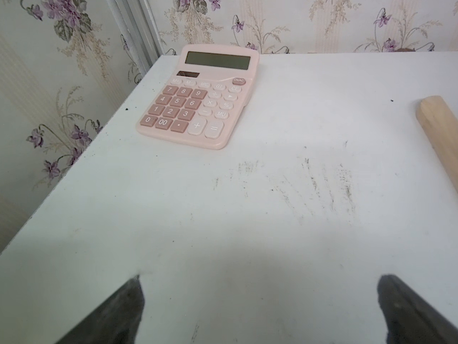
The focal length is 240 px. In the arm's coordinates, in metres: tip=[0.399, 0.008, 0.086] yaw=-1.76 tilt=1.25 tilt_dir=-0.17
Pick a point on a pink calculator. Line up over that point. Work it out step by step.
Pink calculator: at (192, 114)
Where the gripper would land: (271, 332)
Error right in the picture ≈ -0.087 m
Error up in the picture ≈ 0.198 m
Picture right, in the arm's axes = (cos(yaw), sin(yaw)) = (cos(-1.76), sin(-1.76)) = (-0.188, -0.982)
Picture up, in the arm's axes = (-sin(yaw), cos(yaw)) = (0.982, -0.188)
Move = error right · picture right + error up · picture up = -0.087 · (-0.188, -0.982) + 0.198 · (0.982, -0.188) = (0.211, 0.048) m
Goal = tip + move = (0.399, 0.008) + (0.211, 0.048) = (0.610, 0.056) m
Distance to move = √(0.211² + 0.048²) = 0.216 m
Lined up to begin with (within 0.02 m)? 0.216 ≥ 0.02, so no
